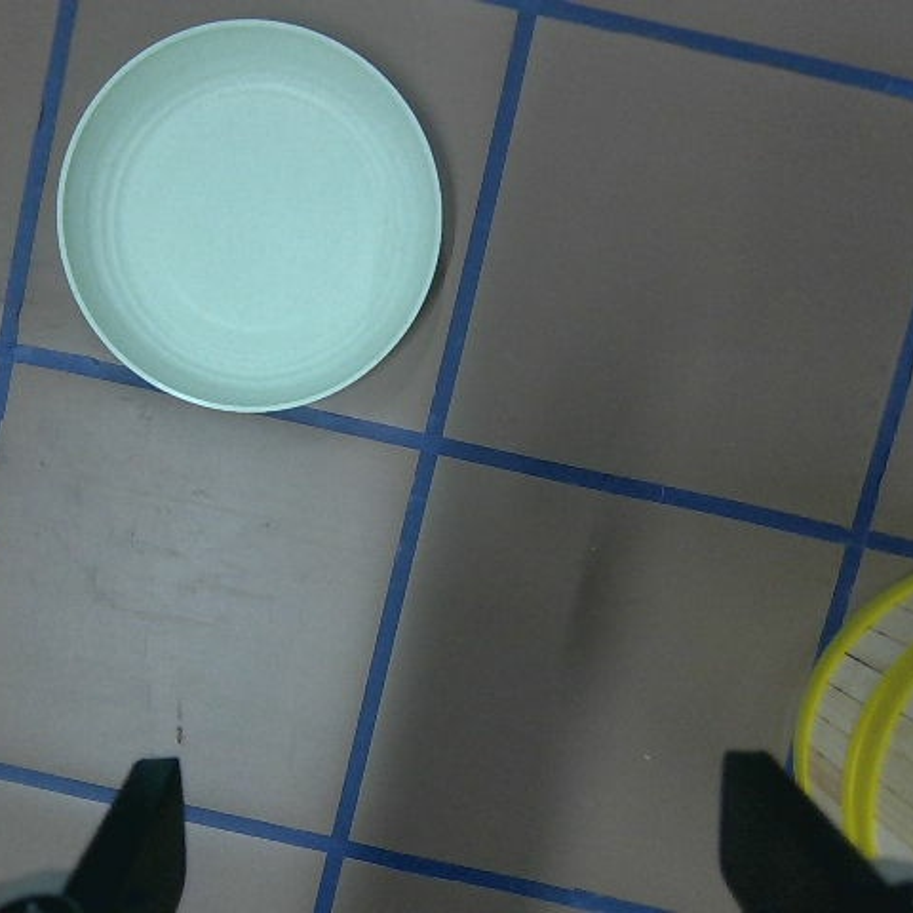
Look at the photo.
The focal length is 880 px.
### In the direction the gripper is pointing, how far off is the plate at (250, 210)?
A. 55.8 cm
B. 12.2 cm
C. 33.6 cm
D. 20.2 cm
C

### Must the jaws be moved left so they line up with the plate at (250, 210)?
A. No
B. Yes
B

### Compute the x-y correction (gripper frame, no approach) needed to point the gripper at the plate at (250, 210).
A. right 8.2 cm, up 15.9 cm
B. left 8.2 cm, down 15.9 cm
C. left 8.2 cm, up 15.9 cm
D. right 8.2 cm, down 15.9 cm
C

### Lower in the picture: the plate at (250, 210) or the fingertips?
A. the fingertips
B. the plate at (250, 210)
A

